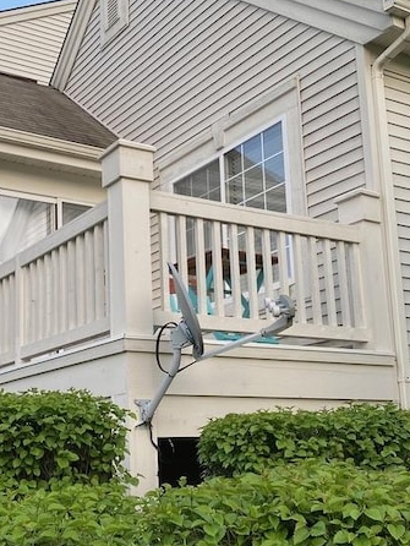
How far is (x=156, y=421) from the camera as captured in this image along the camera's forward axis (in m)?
4.57

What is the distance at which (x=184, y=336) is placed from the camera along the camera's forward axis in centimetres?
431

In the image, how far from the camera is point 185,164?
340 inches

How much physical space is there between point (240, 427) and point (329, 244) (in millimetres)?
2050

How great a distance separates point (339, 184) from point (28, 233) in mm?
3871

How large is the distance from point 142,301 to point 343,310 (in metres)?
2.00

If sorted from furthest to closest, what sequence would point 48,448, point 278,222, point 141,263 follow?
point 278,222 > point 141,263 > point 48,448

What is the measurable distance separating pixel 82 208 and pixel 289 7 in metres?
3.30

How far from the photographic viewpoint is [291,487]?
2184 millimetres

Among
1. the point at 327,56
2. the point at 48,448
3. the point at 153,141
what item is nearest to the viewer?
the point at 48,448

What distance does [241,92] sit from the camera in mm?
8043

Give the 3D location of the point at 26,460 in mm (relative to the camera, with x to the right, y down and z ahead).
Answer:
(-912, 961, 3838)

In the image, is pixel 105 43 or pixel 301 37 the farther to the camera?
pixel 105 43

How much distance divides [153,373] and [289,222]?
166cm

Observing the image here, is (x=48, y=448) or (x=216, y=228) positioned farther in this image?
(x=216, y=228)

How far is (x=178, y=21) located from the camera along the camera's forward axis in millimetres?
9158

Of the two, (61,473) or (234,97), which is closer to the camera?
(61,473)

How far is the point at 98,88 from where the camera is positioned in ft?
35.9

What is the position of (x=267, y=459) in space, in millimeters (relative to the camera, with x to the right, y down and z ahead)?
(341, 1026, 4238)

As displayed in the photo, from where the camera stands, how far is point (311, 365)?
544cm

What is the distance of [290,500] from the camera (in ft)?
6.83

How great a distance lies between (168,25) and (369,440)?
639cm

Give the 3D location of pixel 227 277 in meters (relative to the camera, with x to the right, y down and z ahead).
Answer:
(0.20, 0.04, 7.17)
